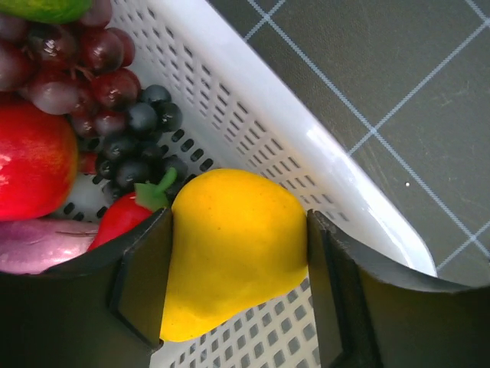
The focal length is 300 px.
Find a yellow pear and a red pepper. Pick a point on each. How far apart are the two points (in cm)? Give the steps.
Yellow pear: pixel (239, 251), depth ≈ 11.8 cm
Red pepper: pixel (136, 206), depth ≈ 15.9 cm
Difference across the image ≈ 5.7 cm
Depth difference = 15.9 - 11.8 = 4.1 cm
Straight-line distance = √(difference across the image² + depth difference²) = √(5.7² + 4.1²) = 7.0 cm
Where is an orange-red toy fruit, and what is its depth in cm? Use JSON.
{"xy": [38, 141], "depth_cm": 14.7}
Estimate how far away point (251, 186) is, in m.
0.13
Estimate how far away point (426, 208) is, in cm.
21.7
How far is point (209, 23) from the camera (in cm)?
10.2
